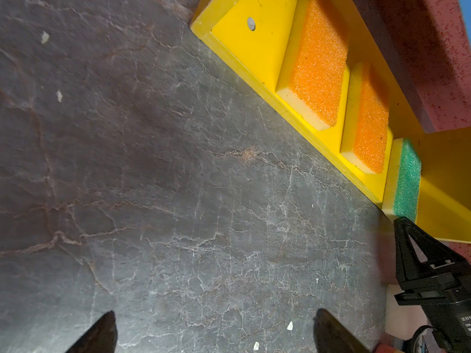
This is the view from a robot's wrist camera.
[request] Suppose wrapping paper unrolled sideways across the frame reached the shelved orange sponge at pixel (309, 88) first and the green-topped sponge at pixel (404, 172) second. Which edge, right or left, did it start at?
[reply] left
[request] If you numbered the green-topped sponge at pixel (404, 172) and the shelved orange sponge at pixel (309, 88) from right to left, which would get number 1: the green-topped sponge at pixel (404, 172) or the shelved orange sponge at pixel (309, 88)?
[reply] the green-topped sponge
